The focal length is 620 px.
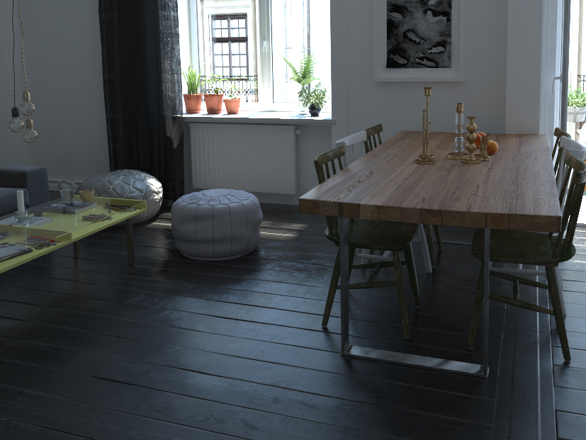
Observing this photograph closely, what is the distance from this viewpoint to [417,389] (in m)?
2.57

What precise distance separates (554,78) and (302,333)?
8.55ft

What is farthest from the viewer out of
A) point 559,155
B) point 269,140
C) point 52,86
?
point 52,86

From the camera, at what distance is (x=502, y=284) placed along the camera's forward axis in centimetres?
359

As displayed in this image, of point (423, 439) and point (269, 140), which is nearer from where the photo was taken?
point (423, 439)

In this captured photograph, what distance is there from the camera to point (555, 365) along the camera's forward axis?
2.72 m

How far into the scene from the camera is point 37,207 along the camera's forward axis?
38.7 ft

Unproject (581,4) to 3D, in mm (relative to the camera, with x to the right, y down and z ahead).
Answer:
(5463, -4042, 11284)

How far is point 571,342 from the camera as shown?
9.54ft

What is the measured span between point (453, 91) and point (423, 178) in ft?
6.22

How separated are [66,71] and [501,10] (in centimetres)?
395

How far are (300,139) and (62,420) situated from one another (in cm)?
328

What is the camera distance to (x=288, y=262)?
4026mm

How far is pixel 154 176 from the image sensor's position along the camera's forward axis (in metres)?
5.54

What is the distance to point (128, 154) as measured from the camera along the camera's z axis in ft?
18.4

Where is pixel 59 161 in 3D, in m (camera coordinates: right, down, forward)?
(-2.27, -0.57, 6.10)

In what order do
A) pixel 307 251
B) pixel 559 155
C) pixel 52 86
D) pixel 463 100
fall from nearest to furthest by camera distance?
pixel 559 155 < pixel 307 251 < pixel 463 100 < pixel 52 86

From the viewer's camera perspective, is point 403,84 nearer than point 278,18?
Yes

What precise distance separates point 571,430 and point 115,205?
977 cm

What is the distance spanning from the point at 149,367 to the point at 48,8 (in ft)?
14.0

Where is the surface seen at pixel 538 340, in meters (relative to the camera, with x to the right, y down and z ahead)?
(1.12, 0.54, 2.93)

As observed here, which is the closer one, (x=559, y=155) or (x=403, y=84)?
(x=559, y=155)

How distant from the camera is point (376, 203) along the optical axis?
99.4 inches
